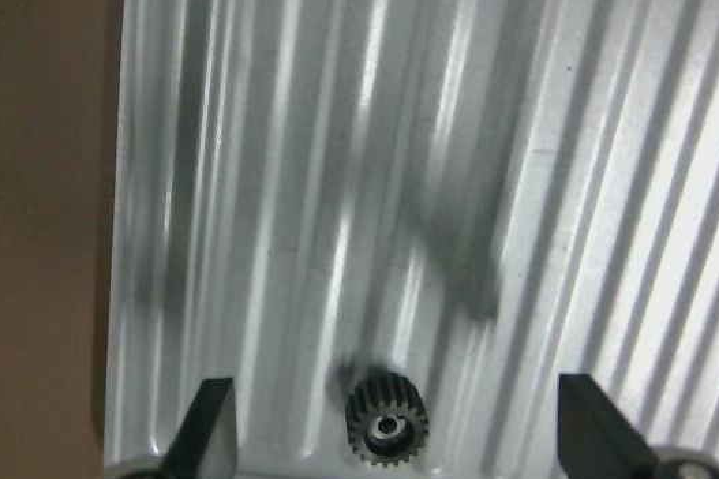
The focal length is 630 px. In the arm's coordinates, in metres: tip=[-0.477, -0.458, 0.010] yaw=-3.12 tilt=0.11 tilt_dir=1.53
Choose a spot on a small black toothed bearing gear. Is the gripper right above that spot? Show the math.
Small black toothed bearing gear: at (388, 419)
Going straight down, the gripper lands at: (391, 381)
Gap right in the image ≈ -0.001 m
Gap up in the image ≈ -0.012 m
Image right, in the arm's axes = (cos(yaw), sin(yaw)) = (cos(-3.12), sin(-3.12)) = (-1.000, -0.022)
Image up, in the arm's axes = (-sin(yaw), cos(yaw)) = (0.022, -1.000)
Move = gap right × image right + gap up × image up = -0.001 × (-1.000, -0.022) + (-0.012) × (0.022, -1.000) = (0.001, 0.012) m
Target = tip + move = (-0.477, -0.458) + (0.001, 0.012) = (-0.476, -0.446) m
Distance to move = √(0.001² + 0.012²) = 0.012 m
Lined up (within 0.02 m)? 0.012 < 0.02, so yes
